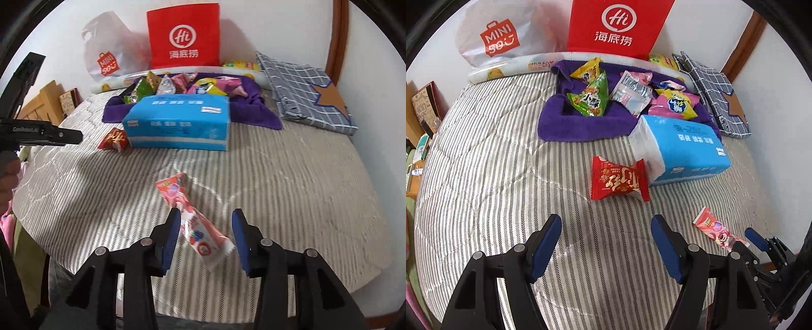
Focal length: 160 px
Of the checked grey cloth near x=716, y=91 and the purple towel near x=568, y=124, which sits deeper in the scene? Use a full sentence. Comparing the checked grey cloth near x=716, y=91 with the purple towel near x=568, y=124, the object at greater depth is the checked grey cloth.
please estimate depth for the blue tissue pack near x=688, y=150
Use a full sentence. The picture puts the blue tissue pack near x=688, y=150 at a depth of 6.9 in.
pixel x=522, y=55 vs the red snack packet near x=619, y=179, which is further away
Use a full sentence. As for pixel x=522, y=55 and the red snack packet near x=619, y=179, the farther away is pixel x=522, y=55.
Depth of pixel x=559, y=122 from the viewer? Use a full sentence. Relative to the camera, pixel x=559, y=122 sits at a depth of 7.4 in.
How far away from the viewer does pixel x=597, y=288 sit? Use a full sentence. The distance from the camera to pixel x=597, y=288 is 5.5 in.
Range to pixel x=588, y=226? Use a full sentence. The distance between the lens and pixel x=588, y=226 is 6.6 in.
